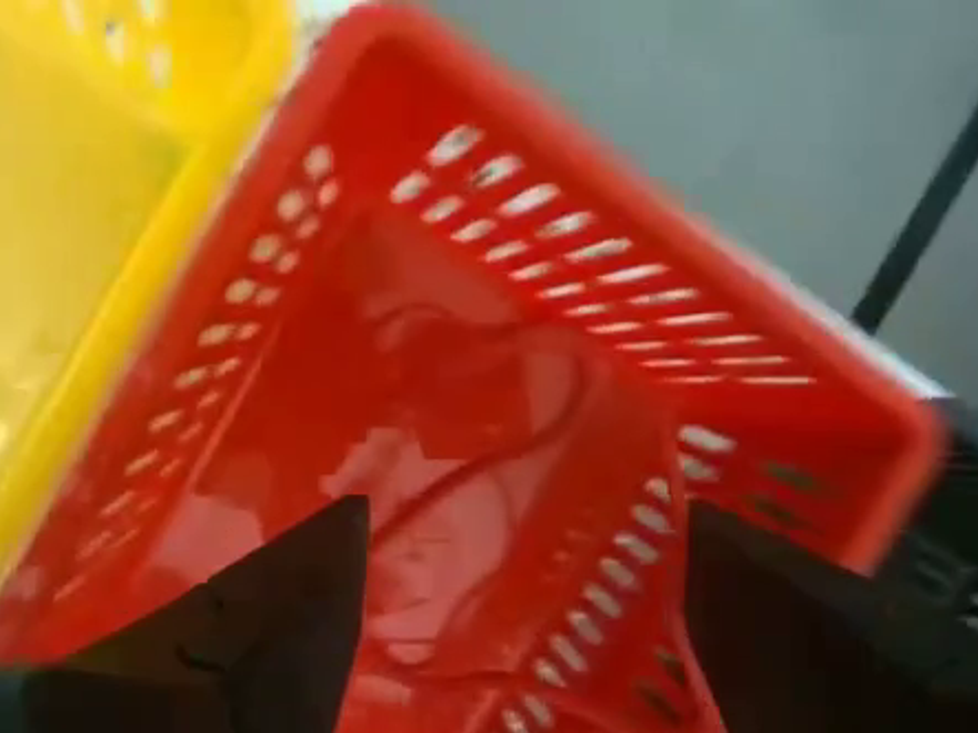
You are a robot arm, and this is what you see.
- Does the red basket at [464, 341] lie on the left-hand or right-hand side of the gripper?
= left
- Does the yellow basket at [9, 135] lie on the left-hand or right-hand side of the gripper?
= left
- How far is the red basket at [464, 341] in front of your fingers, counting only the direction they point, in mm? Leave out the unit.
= 52
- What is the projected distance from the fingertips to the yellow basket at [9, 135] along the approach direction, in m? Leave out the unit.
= 0.035
